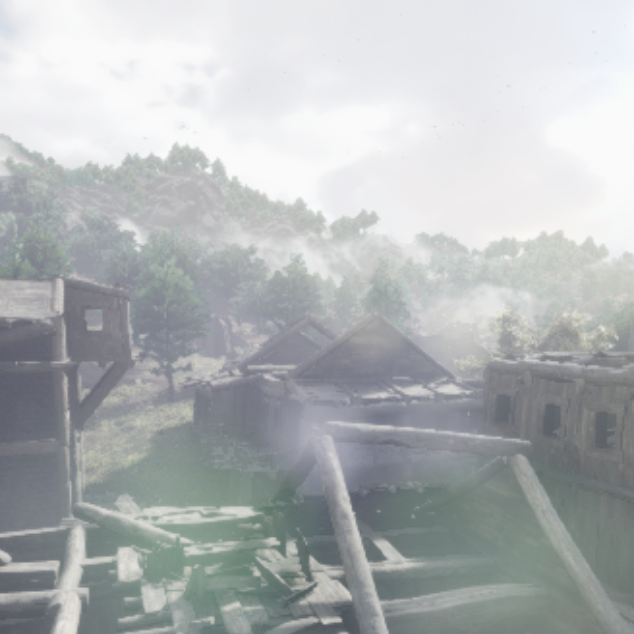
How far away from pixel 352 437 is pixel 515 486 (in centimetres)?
416

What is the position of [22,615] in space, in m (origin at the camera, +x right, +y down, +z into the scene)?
(-5.30, 5.55, 11.68)

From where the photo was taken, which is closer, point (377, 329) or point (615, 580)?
point (615, 580)

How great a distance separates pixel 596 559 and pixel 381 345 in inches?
617

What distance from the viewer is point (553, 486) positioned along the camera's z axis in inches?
639

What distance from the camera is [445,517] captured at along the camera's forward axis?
16.8 m

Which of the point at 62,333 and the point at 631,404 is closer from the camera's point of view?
the point at 631,404

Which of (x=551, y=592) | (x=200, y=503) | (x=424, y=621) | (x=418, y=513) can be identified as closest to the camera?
(x=424, y=621)

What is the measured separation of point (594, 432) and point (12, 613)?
1325cm

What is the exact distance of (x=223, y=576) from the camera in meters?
11.2

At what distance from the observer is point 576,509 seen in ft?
49.9

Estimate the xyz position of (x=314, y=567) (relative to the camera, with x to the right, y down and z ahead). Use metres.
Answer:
(-0.01, 5.41, 12.86)

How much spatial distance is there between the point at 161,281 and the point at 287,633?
35.6 meters

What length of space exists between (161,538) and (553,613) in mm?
8888

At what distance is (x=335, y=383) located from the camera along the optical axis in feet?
90.4

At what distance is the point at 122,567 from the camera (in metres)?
12.8

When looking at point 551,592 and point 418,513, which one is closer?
point 551,592

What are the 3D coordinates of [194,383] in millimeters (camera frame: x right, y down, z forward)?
(-5894, 3571, 31872)

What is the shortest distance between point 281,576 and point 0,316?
14.7 m

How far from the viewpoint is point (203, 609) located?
10.9 m

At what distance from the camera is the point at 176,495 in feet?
92.5

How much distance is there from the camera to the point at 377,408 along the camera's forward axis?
84.7ft

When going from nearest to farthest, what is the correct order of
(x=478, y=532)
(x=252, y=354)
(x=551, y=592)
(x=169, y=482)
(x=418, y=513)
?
(x=551, y=592) < (x=478, y=532) < (x=418, y=513) < (x=169, y=482) < (x=252, y=354)
